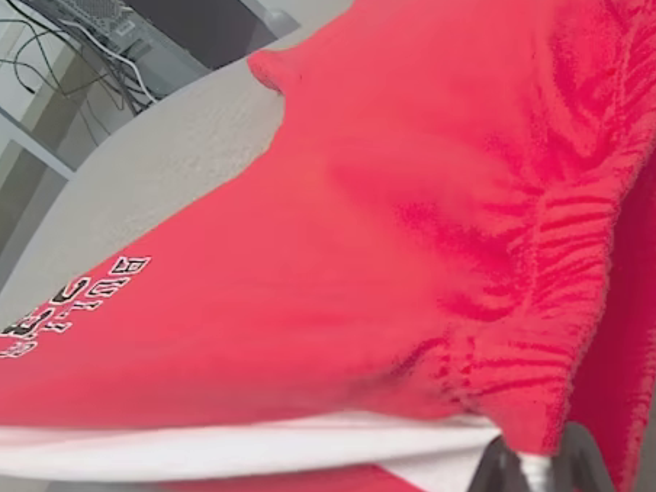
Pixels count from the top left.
Along the viewing direction, how far away is pixel (x=520, y=224), in m?

0.181

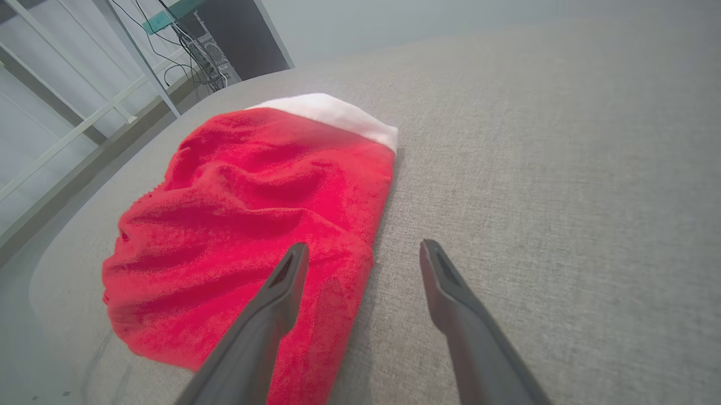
Along the viewing direction, how far away is pixel (x=569, y=360), in m?

0.094

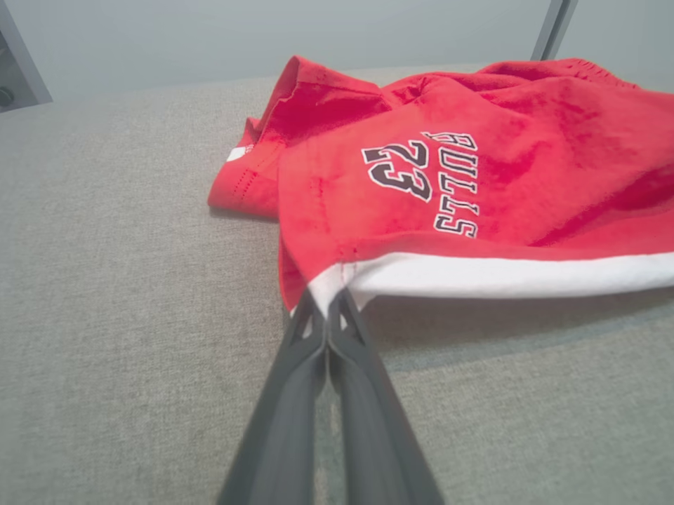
Along the viewing direction, how far away is pixel (x=10, y=455), in m?

0.120

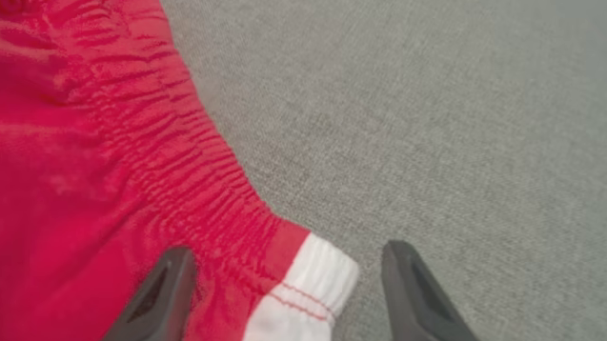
Along the viewing direction, how far away is pixel (x=93, y=274), in m?

0.107

